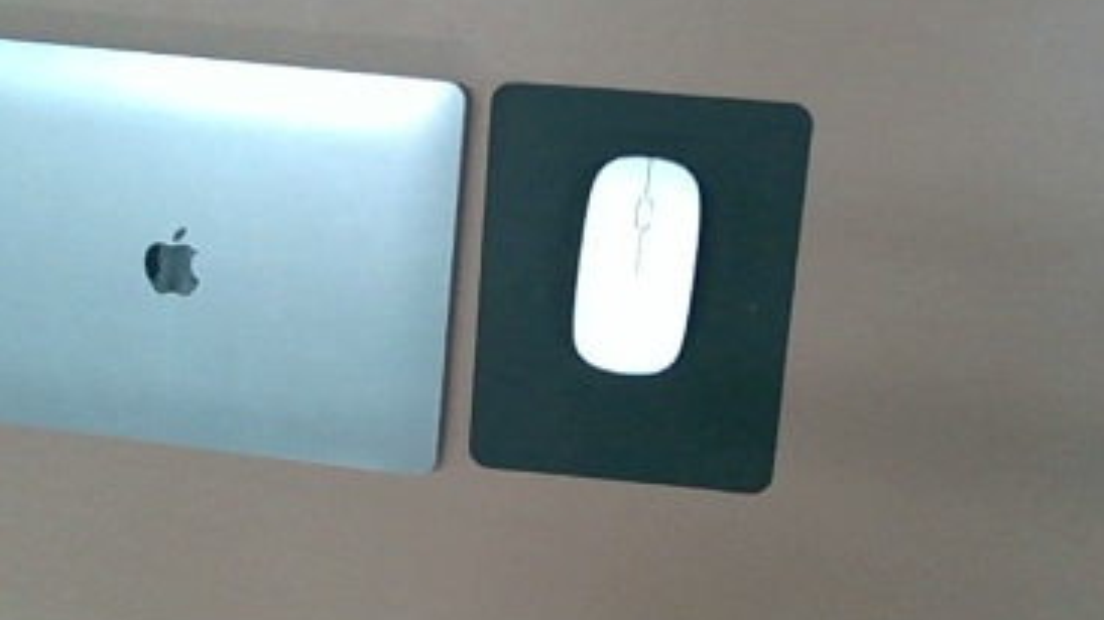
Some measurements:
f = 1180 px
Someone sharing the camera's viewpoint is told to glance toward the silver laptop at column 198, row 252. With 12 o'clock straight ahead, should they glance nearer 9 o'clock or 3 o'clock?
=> 9 o'clock
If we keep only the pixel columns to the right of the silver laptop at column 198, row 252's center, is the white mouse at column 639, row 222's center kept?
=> yes
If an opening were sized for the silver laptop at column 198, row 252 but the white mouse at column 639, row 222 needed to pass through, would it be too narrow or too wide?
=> too wide
